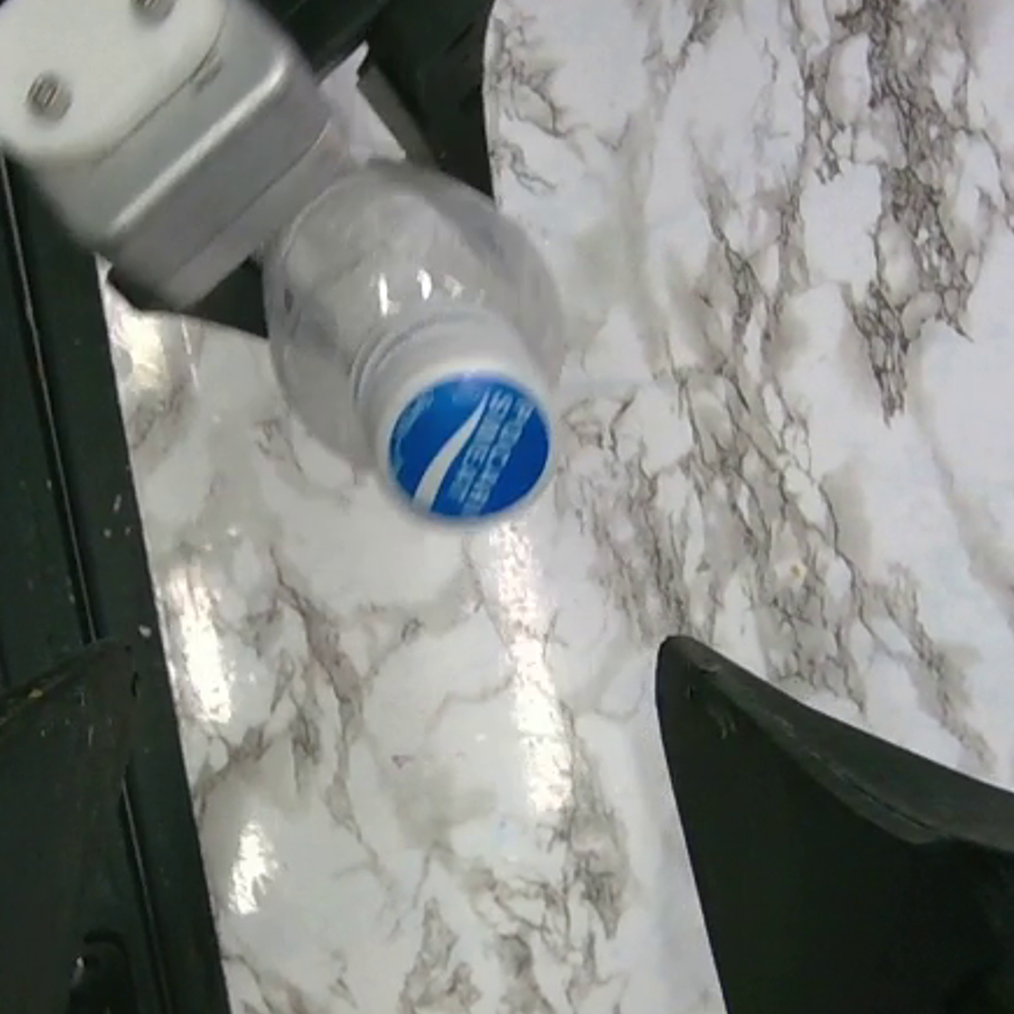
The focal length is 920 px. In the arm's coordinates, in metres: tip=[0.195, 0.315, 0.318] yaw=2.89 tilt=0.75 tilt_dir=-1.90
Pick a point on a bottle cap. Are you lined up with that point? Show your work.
Bottle cap: at (453, 402)
Where the gripper would land if lowered vertically: (373, 501)
Error right in the picture ≈ 0.009 m
Error up in the picture ≈ 0.041 m
Picture right, in the arm's axes = (cos(yaw), sin(yaw)) = (cos(2.89), sin(2.89)) = (-0.969, 0.249)
Picture up, in the arm's axes = (-sin(yaw), cos(yaw)) = (-0.249, -0.969)
Move = error right × picture right + error up × picture up = 0.009 × (-0.969, 0.249) + 0.041 × (-0.249, -0.969) = (-0.019, -0.037) m
Target = tip + move = (0.195, 0.315) + (-0.019, -0.037) = (0.176, 0.278) m
Length of the move = √((-0.019)² + (-0.037)²) = 0.042 m
Lined up (within 0.02 m)? 0.042 ≥ 0.02, so no
